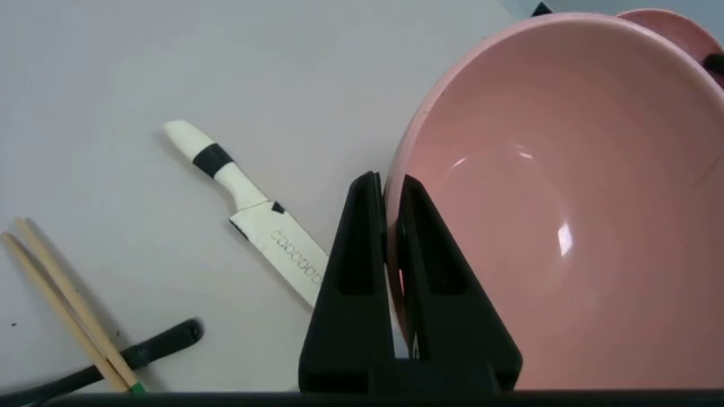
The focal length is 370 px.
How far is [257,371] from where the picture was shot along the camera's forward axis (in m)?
0.292

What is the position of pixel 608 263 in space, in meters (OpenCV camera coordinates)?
(0.106, 0.023, 0.158)

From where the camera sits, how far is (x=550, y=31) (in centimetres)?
11.8

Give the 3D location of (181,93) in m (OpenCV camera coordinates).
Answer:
(-0.190, -0.125, 0.394)

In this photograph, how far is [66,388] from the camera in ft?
0.801

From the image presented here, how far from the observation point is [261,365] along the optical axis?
0.965 ft

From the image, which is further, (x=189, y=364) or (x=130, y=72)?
(x=130, y=72)

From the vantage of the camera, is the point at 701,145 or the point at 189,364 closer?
the point at 701,145

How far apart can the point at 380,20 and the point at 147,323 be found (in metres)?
0.485

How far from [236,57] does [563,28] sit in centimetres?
40.2

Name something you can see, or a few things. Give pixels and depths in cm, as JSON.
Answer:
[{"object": "black-handled utensil", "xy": [125, 356], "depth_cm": 26.6}, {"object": "bowl", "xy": [566, 215], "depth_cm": 16.1}, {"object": "white knife", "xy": [255, 226], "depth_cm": 33.5}]

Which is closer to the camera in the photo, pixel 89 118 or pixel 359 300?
pixel 359 300

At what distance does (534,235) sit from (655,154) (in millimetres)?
55

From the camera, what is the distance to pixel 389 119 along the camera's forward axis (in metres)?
0.451

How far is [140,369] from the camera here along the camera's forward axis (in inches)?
10.73

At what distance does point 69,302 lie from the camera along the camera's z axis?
28.1 centimetres

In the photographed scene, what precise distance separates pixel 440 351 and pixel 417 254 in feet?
0.087

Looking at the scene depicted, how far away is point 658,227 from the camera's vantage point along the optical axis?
0.495 ft
